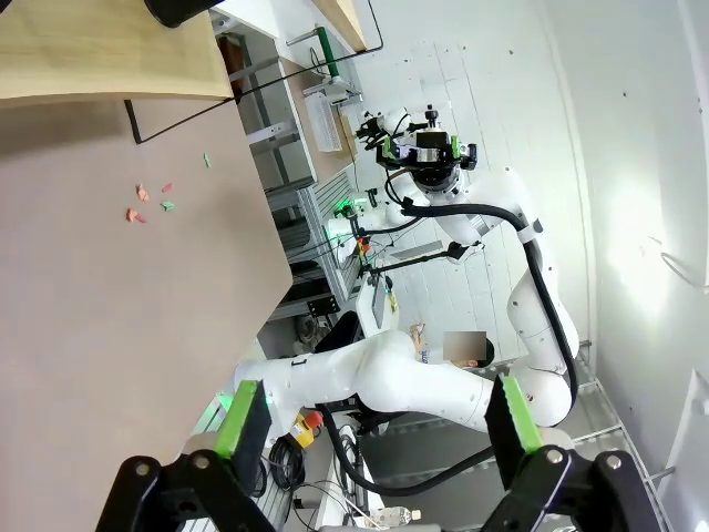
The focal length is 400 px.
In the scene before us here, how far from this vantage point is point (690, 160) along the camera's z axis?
1.50 m

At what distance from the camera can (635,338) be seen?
2.59 m

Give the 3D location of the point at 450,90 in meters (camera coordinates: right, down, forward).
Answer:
(0.757, -1.453, 2.938)

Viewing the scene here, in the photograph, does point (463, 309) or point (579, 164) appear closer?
point (579, 164)

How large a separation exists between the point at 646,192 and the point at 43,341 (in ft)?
9.29

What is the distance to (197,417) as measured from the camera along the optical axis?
1.649 ft

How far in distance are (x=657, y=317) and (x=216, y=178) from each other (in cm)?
279.1

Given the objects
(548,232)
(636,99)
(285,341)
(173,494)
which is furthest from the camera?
(548,232)

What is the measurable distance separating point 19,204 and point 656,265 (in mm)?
2931

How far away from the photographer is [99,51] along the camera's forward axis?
0.23 meters

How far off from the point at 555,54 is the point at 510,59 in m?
0.41

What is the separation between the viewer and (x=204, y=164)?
2.181ft

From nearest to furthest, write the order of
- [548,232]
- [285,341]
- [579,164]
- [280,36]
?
[280,36]
[285,341]
[579,164]
[548,232]

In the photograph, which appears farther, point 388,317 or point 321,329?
point 321,329

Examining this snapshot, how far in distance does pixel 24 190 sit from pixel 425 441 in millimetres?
3468

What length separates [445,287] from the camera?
3.63 m

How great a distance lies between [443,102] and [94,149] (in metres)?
3.02

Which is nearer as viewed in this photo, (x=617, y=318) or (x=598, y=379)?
(x=617, y=318)

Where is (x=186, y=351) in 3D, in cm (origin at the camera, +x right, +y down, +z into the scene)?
(-23.5, 11.1, 52.0)

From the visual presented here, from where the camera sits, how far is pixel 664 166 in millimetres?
1772

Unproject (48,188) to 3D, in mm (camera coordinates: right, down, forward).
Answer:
(-326, -88, 331)

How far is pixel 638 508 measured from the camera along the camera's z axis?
0.07 metres

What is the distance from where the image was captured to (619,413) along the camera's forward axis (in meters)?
2.98
